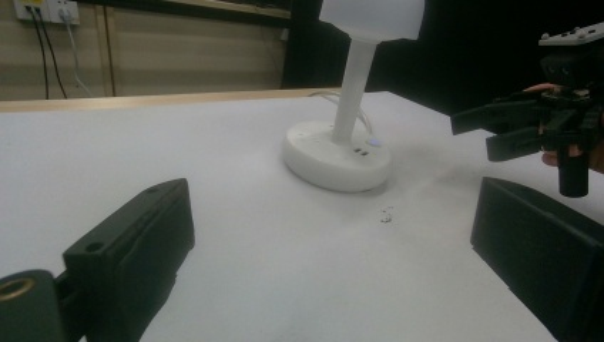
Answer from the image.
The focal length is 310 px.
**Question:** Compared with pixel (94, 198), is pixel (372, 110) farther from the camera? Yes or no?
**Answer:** yes

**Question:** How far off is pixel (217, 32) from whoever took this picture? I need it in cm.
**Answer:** 144.7 centimetres

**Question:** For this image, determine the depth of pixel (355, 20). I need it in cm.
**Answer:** 24.1 centimetres

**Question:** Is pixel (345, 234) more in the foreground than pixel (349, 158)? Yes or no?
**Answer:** yes

